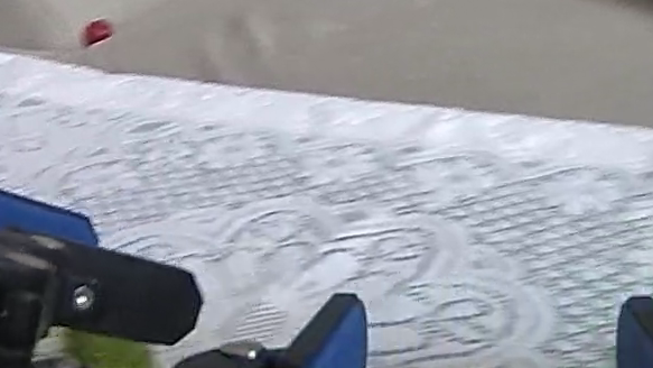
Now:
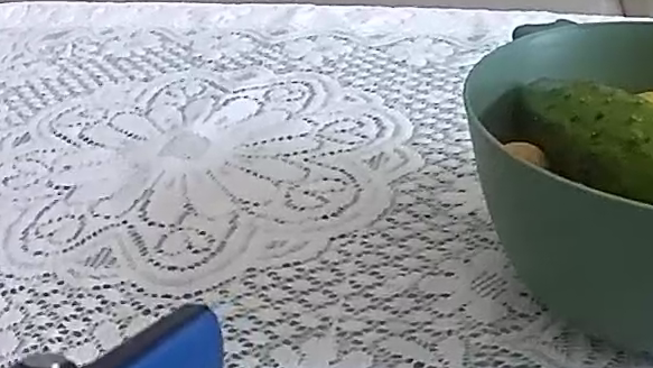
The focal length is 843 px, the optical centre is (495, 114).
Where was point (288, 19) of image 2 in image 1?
[425, 129]
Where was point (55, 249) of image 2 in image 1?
out of view
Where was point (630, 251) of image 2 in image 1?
out of view
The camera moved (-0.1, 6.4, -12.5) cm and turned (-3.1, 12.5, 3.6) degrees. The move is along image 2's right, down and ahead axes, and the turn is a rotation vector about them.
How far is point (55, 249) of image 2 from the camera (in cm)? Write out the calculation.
Match in image 1: out of view, so can't triangulate
Estimated depth ≈ 35.0 cm
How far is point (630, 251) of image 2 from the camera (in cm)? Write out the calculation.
Match in image 1: out of view, so can't triangulate
Estimated depth ≈ 26.1 cm
